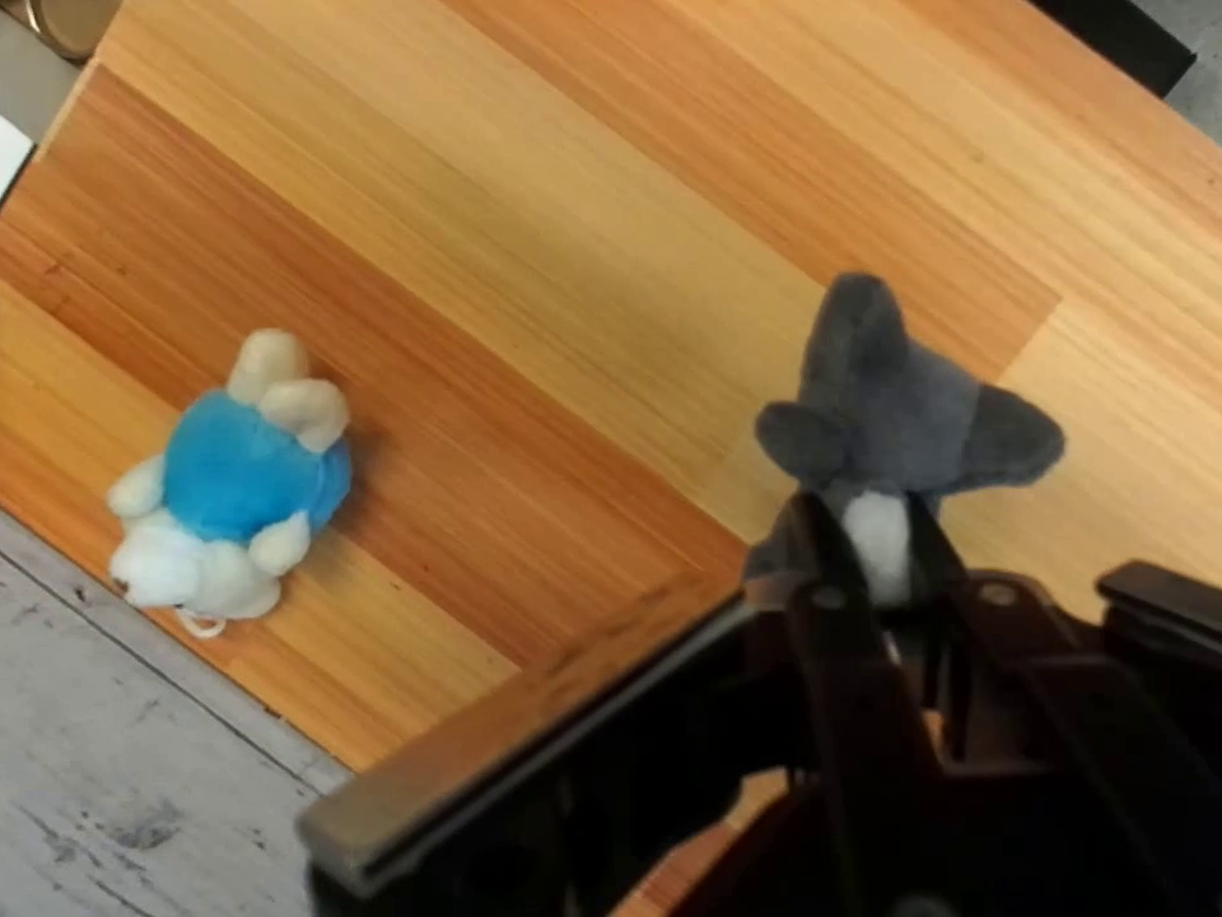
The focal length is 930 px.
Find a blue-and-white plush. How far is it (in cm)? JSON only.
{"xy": [239, 473], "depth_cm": 20.8}
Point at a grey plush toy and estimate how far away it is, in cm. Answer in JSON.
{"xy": [889, 406], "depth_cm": 17.2}
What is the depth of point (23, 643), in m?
0.217
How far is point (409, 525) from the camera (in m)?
0.243
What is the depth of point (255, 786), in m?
0.226
